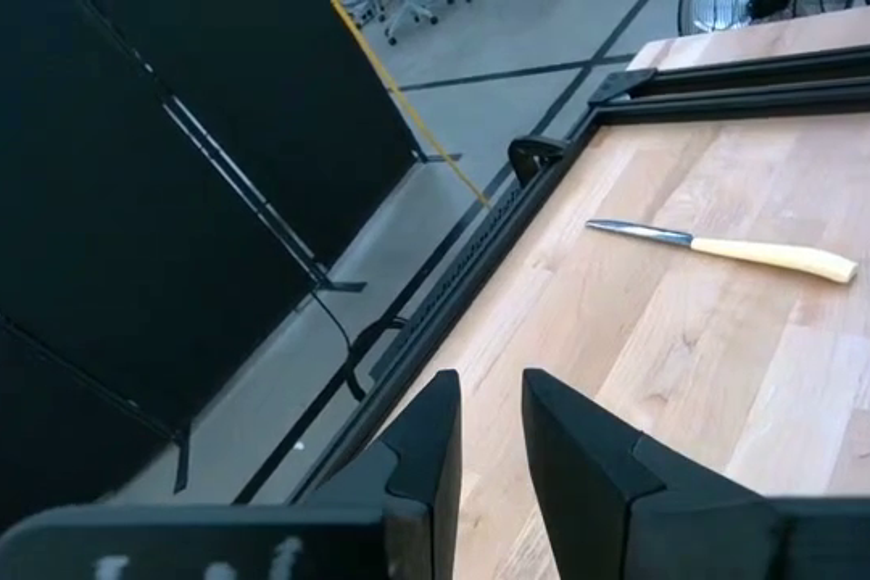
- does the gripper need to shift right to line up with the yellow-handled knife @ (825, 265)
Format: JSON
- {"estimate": true}
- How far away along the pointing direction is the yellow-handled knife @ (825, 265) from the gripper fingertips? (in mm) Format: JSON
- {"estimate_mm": 237}
